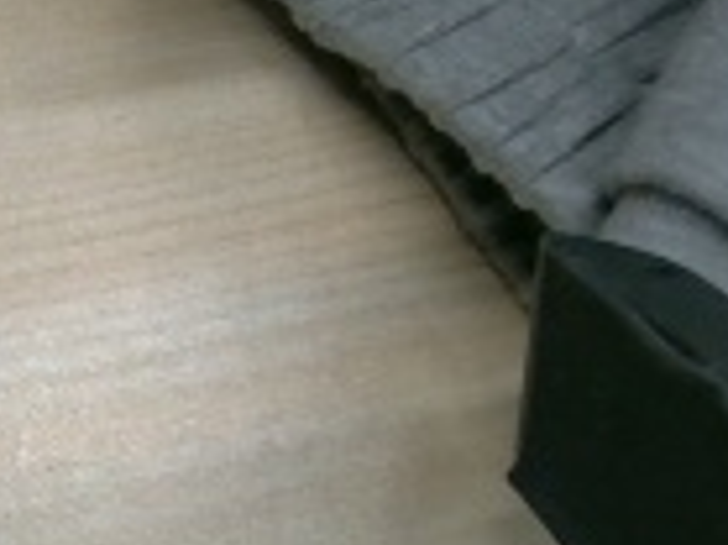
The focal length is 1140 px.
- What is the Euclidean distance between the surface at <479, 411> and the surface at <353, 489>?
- 1.7 cm
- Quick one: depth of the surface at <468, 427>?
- 12.3 cm
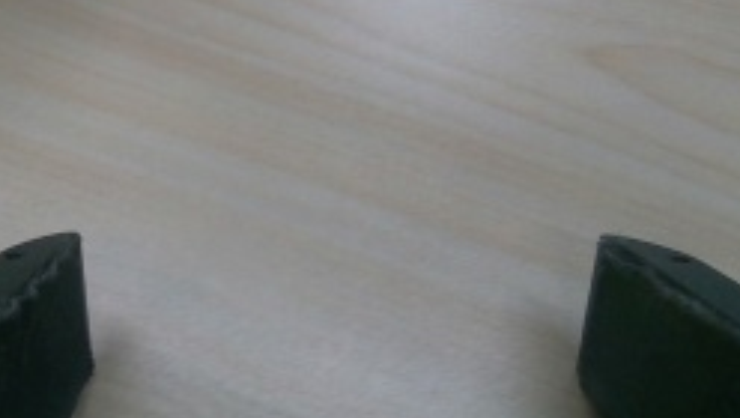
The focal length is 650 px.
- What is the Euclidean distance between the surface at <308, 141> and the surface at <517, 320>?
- 5.2 cm
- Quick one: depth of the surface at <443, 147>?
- 13.3 cm
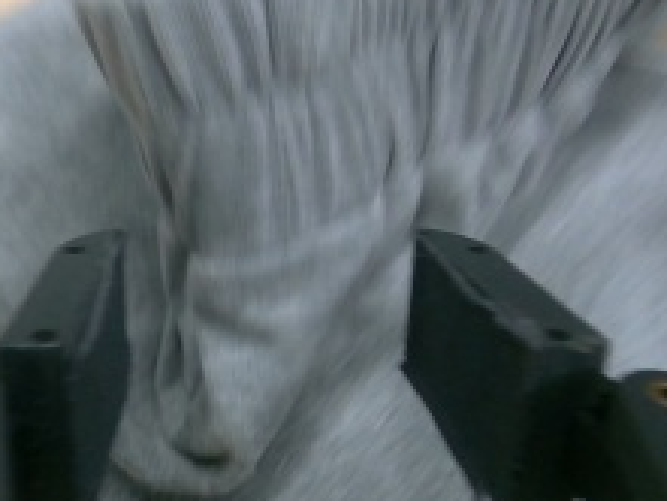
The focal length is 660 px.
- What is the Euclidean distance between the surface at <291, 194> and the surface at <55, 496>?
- 7.7 cm
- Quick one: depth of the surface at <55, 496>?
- 6.8 cm
